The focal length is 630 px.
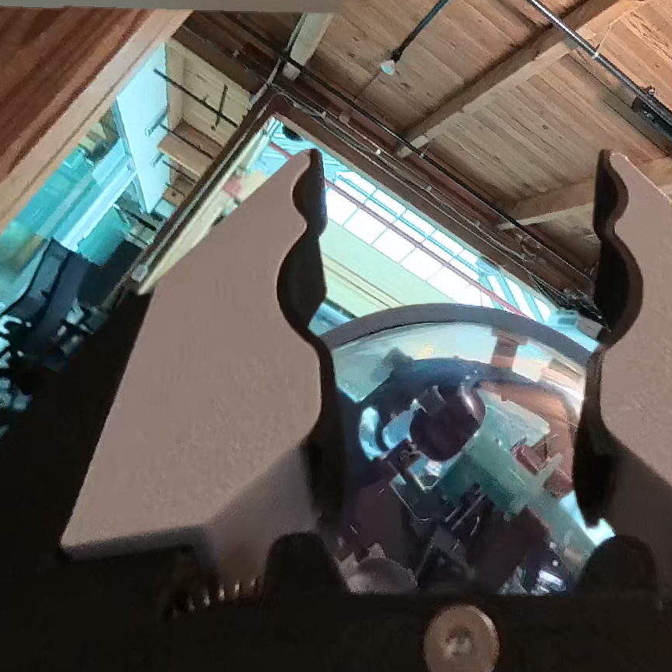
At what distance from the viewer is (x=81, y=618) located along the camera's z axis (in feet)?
0.217

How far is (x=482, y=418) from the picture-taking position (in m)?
0.182

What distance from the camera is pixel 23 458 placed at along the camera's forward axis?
8.0 centimetres

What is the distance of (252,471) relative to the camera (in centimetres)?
7.4

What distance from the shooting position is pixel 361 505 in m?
0.175

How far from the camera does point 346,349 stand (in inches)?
7.86

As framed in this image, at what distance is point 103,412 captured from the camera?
83mm

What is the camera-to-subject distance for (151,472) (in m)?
0.076
